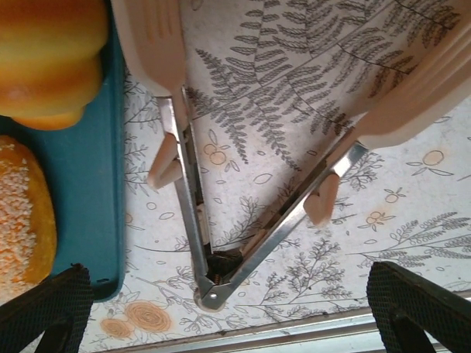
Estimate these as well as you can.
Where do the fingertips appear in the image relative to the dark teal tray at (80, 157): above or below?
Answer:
below
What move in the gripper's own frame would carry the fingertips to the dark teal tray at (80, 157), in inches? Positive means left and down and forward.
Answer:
[3.3, -0.2, 3.5]
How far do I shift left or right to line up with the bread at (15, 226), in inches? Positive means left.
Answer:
4.3
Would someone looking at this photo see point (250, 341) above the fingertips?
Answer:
no
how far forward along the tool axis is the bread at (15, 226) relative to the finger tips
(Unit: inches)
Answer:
2.2
